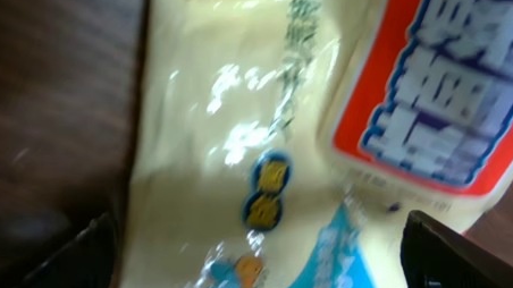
Give the lateral move that would center the gripper on the packet at pixel (275, 198). I need it in cm.
0.6 cm right

Distance from the jaw tips to the packet at pixel (275, 198) along the approach axis, in cm?
about 1.4 cm

